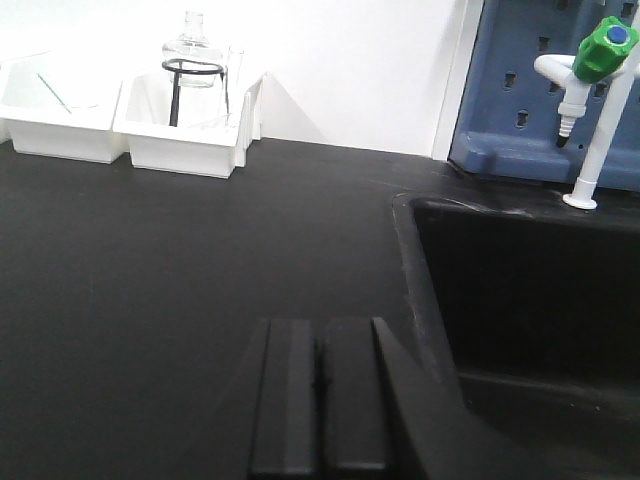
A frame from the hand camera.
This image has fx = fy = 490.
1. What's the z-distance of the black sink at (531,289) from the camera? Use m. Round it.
Depth: 0.67 meters.
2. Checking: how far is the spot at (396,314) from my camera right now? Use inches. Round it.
16 inches, roughly.
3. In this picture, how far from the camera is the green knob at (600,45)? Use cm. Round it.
Around 42 centimeters.
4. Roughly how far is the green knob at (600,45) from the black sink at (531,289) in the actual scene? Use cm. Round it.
About 35 centimeters, straight-line.
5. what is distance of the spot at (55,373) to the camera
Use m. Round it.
Somewhere near 0.32 meters.
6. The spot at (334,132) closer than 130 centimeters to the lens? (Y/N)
Y
